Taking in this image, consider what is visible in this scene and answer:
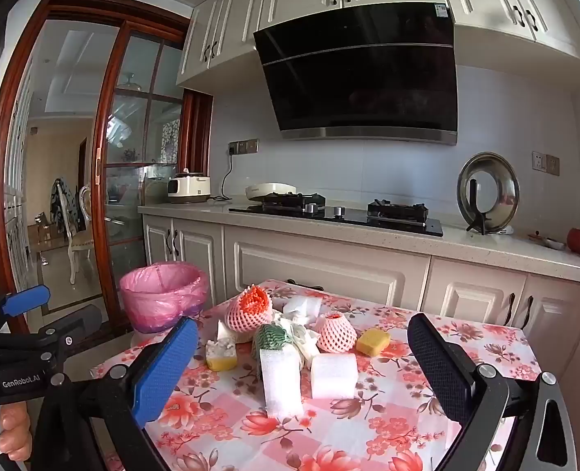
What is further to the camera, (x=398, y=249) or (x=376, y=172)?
(x=376, y=172)

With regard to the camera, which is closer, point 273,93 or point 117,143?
point 273,93

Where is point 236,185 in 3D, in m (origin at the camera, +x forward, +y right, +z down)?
(1.672, -0.362, -0.340)

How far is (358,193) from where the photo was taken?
124.3 centimetres

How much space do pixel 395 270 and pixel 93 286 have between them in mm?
2636

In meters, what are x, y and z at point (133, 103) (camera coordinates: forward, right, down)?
(1.288, -1.062, -0.900)

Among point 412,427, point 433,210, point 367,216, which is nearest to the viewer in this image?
point 412,427

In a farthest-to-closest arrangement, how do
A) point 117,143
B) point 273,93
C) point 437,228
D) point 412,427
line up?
point 117,143 > point 273,93 > point 437,228 > point 412,427

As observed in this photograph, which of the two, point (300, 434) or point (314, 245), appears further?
point (314, 245)

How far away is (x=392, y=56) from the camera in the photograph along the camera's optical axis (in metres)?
0.781

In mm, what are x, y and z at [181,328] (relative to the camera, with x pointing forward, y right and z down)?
(96, -47, 39)

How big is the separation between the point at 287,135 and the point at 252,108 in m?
0.436

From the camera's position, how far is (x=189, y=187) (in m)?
1.441

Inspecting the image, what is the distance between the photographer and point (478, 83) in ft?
2.601

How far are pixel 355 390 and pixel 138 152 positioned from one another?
70.01 inches

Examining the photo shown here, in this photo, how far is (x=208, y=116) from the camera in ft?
5.640

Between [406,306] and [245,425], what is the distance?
542mm

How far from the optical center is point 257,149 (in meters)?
1.540

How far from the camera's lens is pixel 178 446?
0.216m

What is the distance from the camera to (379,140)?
44.81 inches

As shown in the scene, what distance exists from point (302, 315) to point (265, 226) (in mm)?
402

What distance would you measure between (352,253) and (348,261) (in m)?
0.029

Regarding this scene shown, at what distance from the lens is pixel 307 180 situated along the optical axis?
4.551ft
